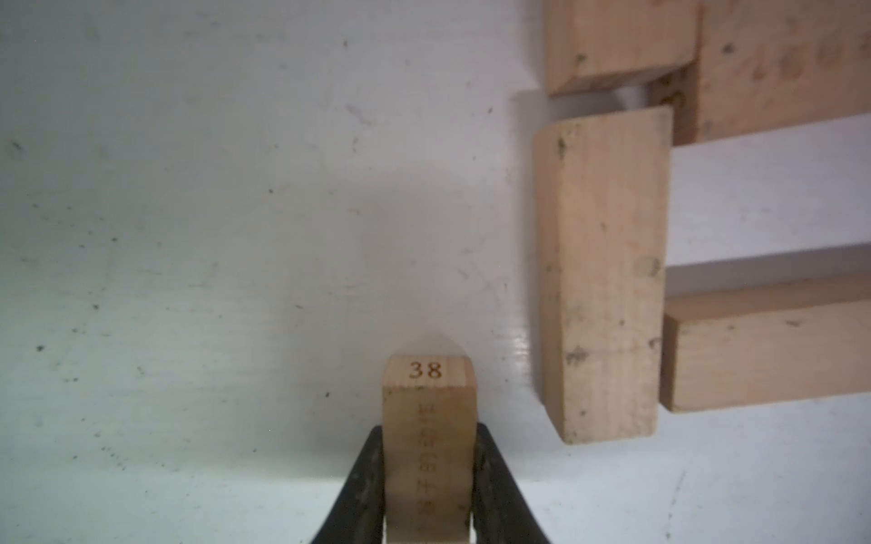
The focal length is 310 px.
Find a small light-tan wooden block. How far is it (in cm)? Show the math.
Position in the image: (431, 386)
Edge pixels: (383, 449), (473, 448)
Size in the image = sqrt((473 - 383)**2 + (449 - 448)**2) = 90 px
Real size ~ 2.3 cm
Depth = focal length * real size / size in the image = 310 * 2.3 / 90 = 7.9 cm
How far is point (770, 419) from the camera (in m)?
0.09
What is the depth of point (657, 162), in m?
0.06
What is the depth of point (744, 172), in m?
0.07
